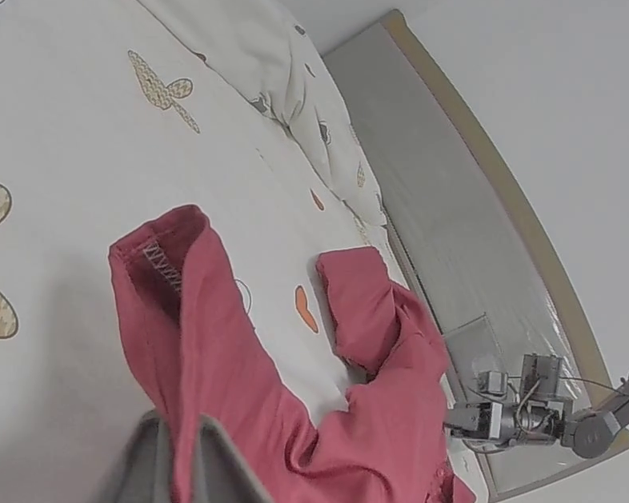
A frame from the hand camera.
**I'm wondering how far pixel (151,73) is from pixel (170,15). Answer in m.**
~0.14 m

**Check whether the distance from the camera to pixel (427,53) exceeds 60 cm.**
yes

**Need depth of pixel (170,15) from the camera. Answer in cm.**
~38 cm

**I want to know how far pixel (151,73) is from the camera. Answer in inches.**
~12 in

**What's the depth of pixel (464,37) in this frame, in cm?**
~139 cm

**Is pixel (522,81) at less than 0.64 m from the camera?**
no

